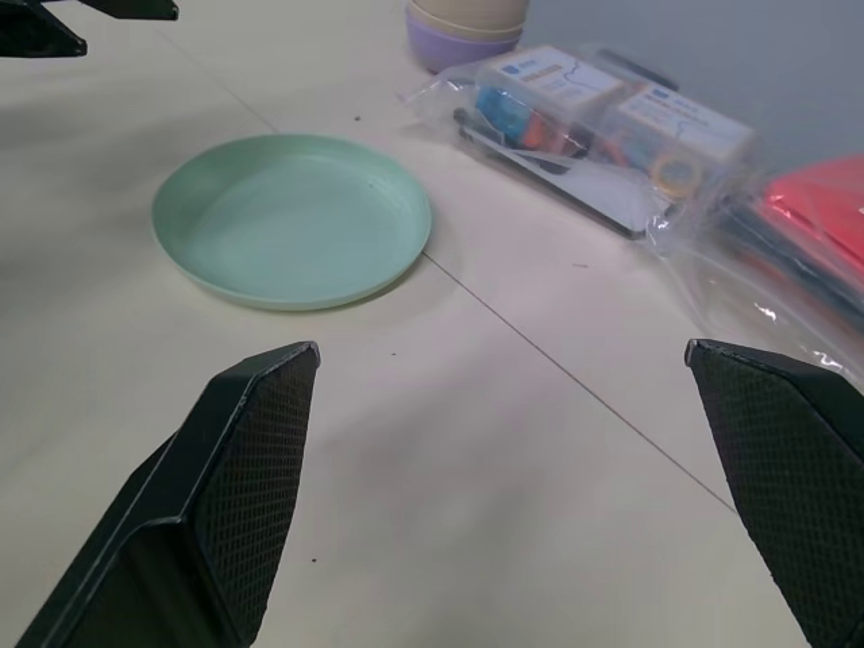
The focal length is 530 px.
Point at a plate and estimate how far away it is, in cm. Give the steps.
Pixel: (290, 216)
Endpoints: (151, 222), (431, 222)
Span in pixels = 431 − 151 = 280 px
Actual span ≈ 19.7 cm
Depth = focal length × actual span ÷ span in pixels = 530 × 19.7 ÷ 280 = 37.3 cm
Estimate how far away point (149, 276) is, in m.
0.337
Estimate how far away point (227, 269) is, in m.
0.347
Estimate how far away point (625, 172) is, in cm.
44.8
